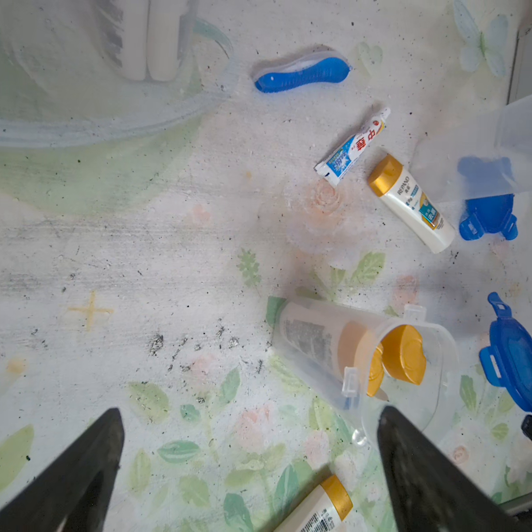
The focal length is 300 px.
Prompt: Looking at this photo, what's the depth of the blue toothbrush at x=321, y=67?
Response: 29.7 centimetres

Prompt: Distance between end-effector fingertips and the toothpaste tube at x=339, y=161?
Response: 27.5 centimetres

Prompt: Say how far the tool tip is from the gold cap at x=386, y=172.
Response: 29.6 centimetres

Prompt: The blue toothbrush at x=321, y=67 on the left side of the tool? (yes/no)
Response: no

Prompt: How far are the pincers' tips from the blue lid at x=513, y=350?
Response: 31.0 centimetres

